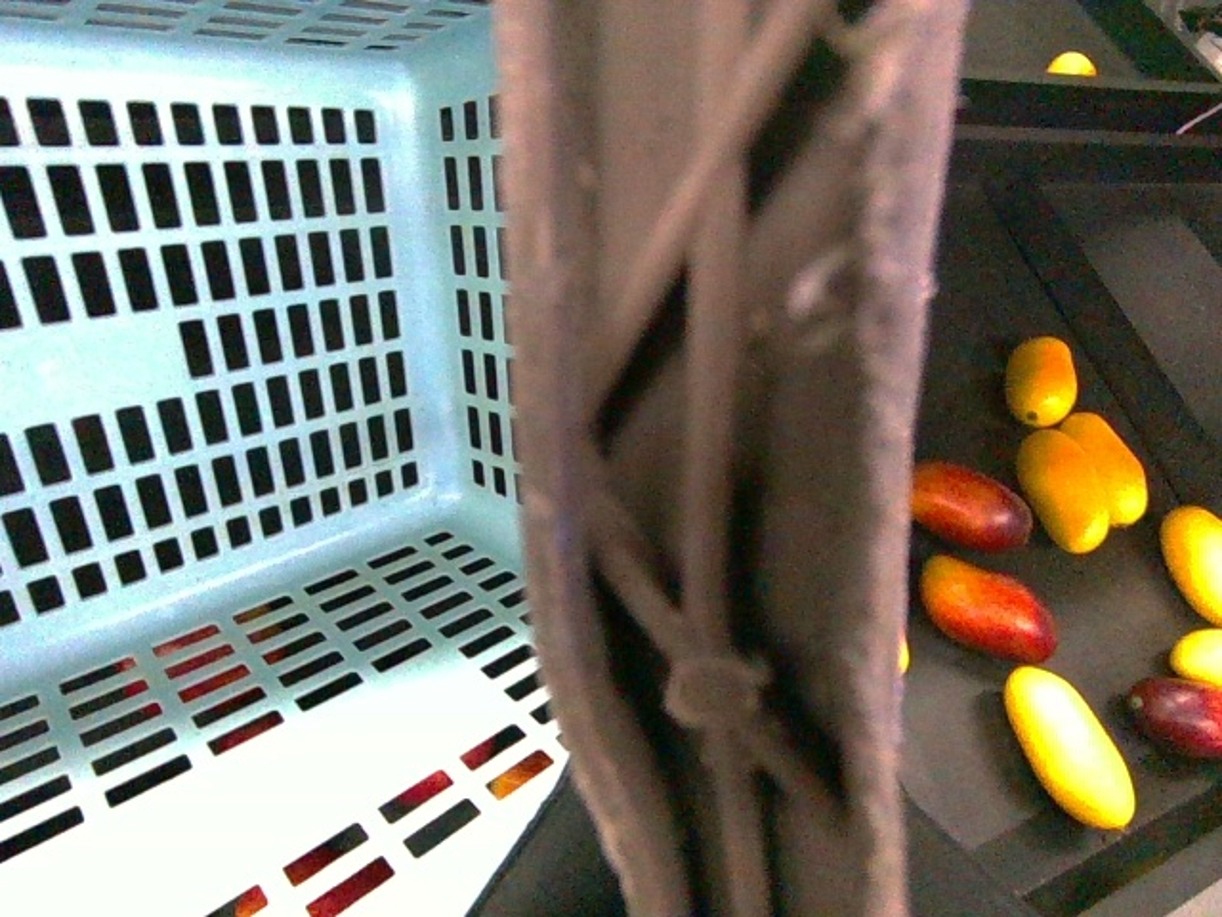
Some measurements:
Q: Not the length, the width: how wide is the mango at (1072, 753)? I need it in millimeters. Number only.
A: 56
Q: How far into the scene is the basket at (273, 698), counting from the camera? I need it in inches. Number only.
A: 10.5
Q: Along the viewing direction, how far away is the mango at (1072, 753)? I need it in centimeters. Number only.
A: 52.2
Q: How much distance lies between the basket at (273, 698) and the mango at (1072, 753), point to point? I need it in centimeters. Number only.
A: 52.0
